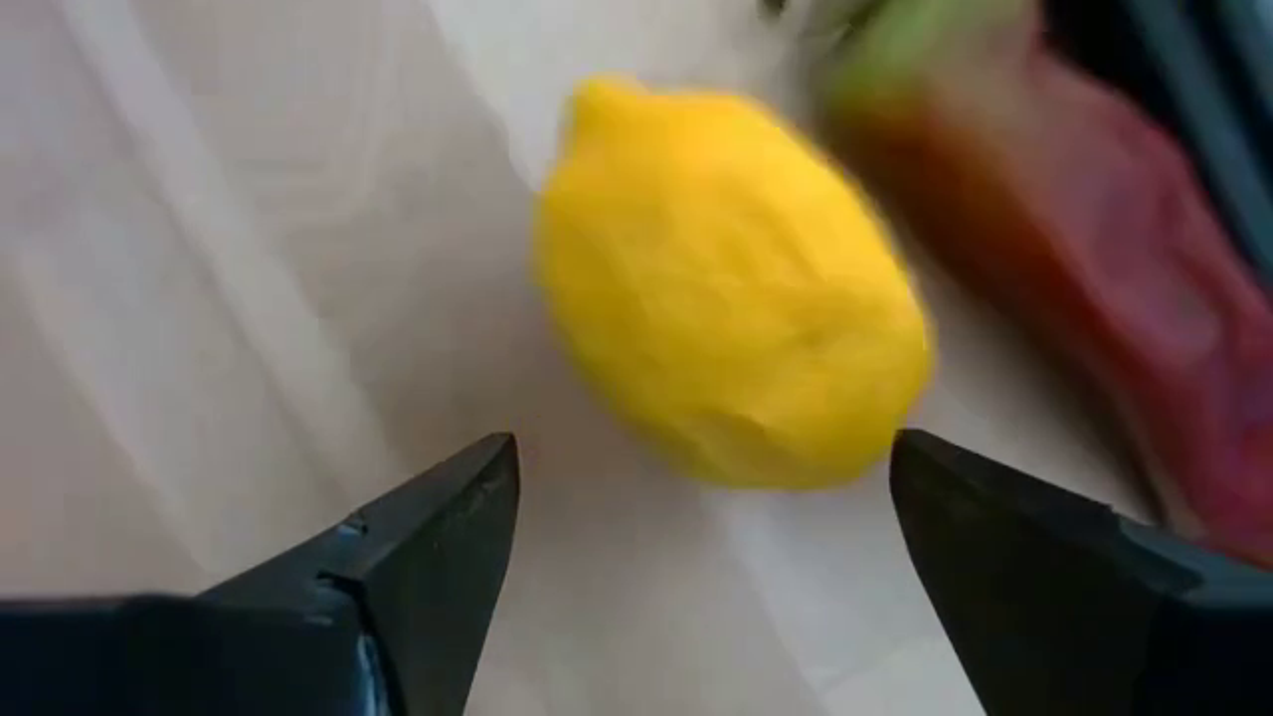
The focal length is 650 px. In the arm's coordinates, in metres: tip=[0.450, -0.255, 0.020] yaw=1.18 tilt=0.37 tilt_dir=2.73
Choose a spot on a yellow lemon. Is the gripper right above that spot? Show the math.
Yellow lemon: at (727, 285)
Where the gripper would land: (698, 467)
Error right in the picture ≈ 0.000 m
Error up in the picture ≈ 0.027 m
Picture right, in the arm's axes = (cos(yaw), sin(yaw)) = (cos(1.18), sin(1.18)) = (0.381, 0.925)
Picture up, in the arm's axes = (-sin(yaw), cos(yaw)) = (-0.925, 0.381)
Move = error right * picture right + error up * picture up = 0.000 * (0.381, 0.925) + 0.027 * (-0.925, 0.381) = (-0.025, 0.010) m
Target = tip + move = (0.450, -0.255) + (-0.025, 0.010) = (0.425, -0.245) m
Distance to move = sqrt((-0.025)^2 + 0.010^2) = 0.027 m
Lined up (within 0.02 m)? 0.027 >= 0.02, so no
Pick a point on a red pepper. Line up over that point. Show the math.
Red pepper: at (1073, 237)
Where the gripper would land: (698, 467)
Error right in the picture ≈ 0.051 m
Error up in the picture ≈ 0.035 m
Picture right, in the arm's axes = (cos(yaw), sin(yaw)) = (cos(1.18), sin(1.18)) = (0.381, 0.925)
Picture up, in the arm's axes = (-sin(yaw), cos(yaw)) = (-0.925, 0.381)
Move = error right * picture right + error up * picture up = 0.051 * (0.381, 0.925) + 0.035 * (-0.925, 0.381) = (-0.013, 0.061) m
Target = tip + move = (0.450, -0.255) + (-0.013, 0.061) = (0.437, -0.194) m
Distance to move = sqrt((-0.013)^2 + 0.061^2) = 0.062 m
Already lined up (within 0.02 m)? 0.062 >= 0.02, so no
